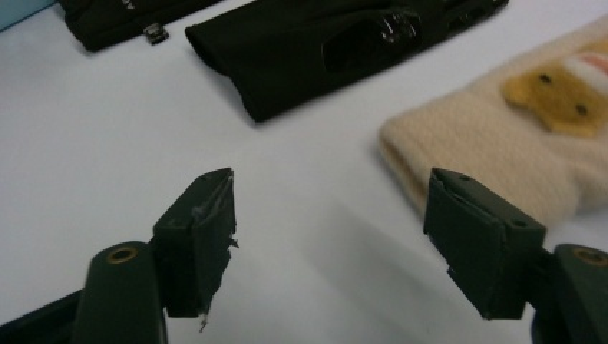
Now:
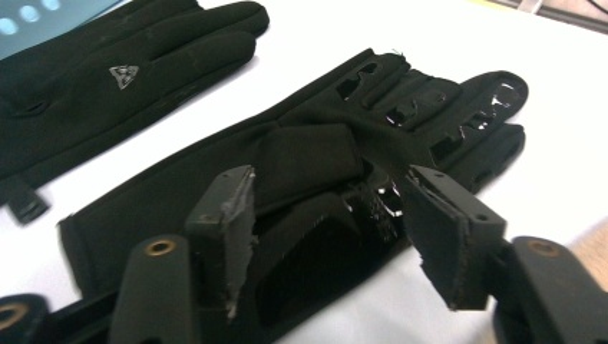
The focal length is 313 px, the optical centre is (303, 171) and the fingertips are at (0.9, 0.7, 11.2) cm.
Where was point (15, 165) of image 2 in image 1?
[149, 8]
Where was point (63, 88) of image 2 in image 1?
out of view
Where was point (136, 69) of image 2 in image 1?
out of view
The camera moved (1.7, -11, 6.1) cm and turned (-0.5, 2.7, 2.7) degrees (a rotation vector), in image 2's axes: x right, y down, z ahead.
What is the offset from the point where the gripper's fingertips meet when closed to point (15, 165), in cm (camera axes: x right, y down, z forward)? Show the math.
Same point in image 1: (149, 8)
Lens distortion: small
Without the rotation = (149, 8) rotated by (0.5, -2.7, -2.7) degrees = (122, 8)
Parallax in y = 8 - 165 = -157 px
Pixels from centre = 8 - 171 = -163 px
Depth = (focal length * move down - pixels from centre * move ahead) / parallax = (313 * (-11) - (-163) * 6.1) / (-157) = (-3443 - (-994.3)) / (-157) = -2448.7 / (-157) = 15.6 cm
Right of the camera = (x - centre x) * depth / focal length = (15 - 303) * 15.6 / 313 = -14.4 cm
Down from the camera = (y - centre y) * depth / focal length = (165 - 171) * 15.6 / 313 = -0.3 cm
Offset = (right, down, depth) - fingertips = (-14.4, -0.3, 15.6) - (0.9, 0.7, 11.2) = (-15.3, -1.0, 4.4) cm
Between the fingers? no
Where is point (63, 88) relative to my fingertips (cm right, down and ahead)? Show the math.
Same point in image 1: out of view, so can't triangulate
Depth ≈ 16.8 cm
Right of the camera = (x - centre x) * depth / focal length = (63 - 303) * 16.8 / 313 = -12.9 cm
Down from the camera = (y - centre y) * depth / focal length = (88 - 171) * 16.8 / 313 = -4.5 cm
Offset = (right, down, depth) - fingertips = (-12.9, -4.5, 16.8) - (0.9, 0.7, 11.2) = (-13.8, -5.2, 5.6) cm
Between the fingers? no
